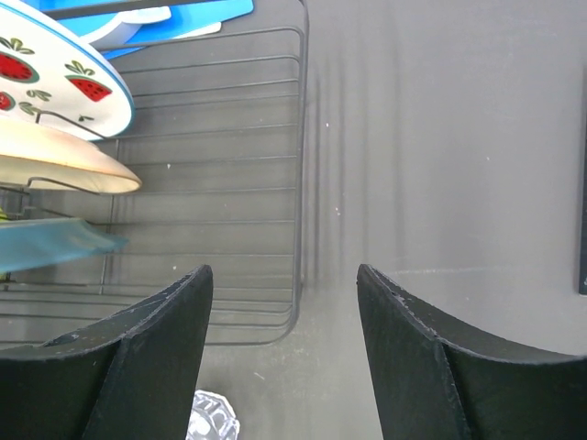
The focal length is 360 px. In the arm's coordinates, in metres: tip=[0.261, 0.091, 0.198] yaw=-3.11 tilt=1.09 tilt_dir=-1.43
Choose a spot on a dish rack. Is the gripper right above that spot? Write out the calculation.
Dish rack: at (213, 142)
Spot straight below the gripper: (326, 286)
Error right in the image ≈ -0.114 m
Error up in the image ≈ 0.146 m
Image right, in the arm's axes = (cos(yaw), sin(yaw)) = (cos(-3.11), sin(-3.11)) = (-1.000, -0.032)
Image up, in the arm's axes = (-sin(yaw), cos(yaw)) = (0.032, -1.000)
Move = error right × image right + error up × image up = -0.114 × (-1.000, -0.032) + 0.146 × (0.032, -1.000) = (0.119, -0.142) m
Goal = tip + move = (0.261, 0.091) + (0.119, -0.142) = (0.380, -0.051) m
Distance to move = √(0.119² + (-0.142)²) = 0.185 m
Lined up (within 0.02 m)? 0.185 ≥ 0.02, so no
